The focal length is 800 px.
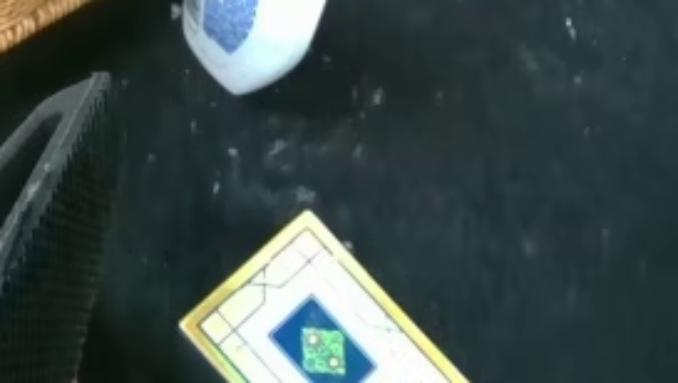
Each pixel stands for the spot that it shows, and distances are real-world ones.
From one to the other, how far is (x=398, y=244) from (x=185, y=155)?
0.090 m

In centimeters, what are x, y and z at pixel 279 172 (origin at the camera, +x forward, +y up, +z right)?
(31.7, 0.8, -2.3)

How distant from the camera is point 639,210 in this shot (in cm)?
34.3

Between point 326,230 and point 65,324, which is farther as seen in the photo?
point 326,230

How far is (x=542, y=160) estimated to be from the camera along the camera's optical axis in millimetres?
341

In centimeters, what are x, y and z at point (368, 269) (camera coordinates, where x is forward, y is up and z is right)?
(31.3, -2.9, 1.2)

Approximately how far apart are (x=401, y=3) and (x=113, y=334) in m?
0.182

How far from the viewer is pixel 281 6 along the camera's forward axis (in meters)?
0.250

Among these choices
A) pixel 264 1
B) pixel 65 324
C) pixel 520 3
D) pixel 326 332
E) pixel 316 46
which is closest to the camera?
pixel 65 324

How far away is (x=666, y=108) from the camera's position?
0.362 meters

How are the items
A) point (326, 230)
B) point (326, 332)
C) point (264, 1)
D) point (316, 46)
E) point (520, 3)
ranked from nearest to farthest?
point (264, 1)
point (326, 332)
point (326, 230)
point (316, 46)
point (520, 3)

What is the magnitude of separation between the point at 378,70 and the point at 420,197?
58 mm

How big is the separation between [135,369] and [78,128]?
19.9cm

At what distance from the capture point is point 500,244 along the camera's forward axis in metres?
0.326

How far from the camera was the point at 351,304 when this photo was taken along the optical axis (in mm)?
292

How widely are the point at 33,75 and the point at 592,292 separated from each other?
23.7 centimetres

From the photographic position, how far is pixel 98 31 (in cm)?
32.0

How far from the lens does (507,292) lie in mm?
321

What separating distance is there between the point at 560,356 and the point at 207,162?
0.156 m

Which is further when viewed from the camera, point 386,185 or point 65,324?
point 386,185

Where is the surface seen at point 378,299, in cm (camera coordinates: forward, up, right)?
(29.5, -3.8, 1.5)

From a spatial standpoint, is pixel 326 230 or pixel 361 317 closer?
pixel 361 317

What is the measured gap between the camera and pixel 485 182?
0.333m
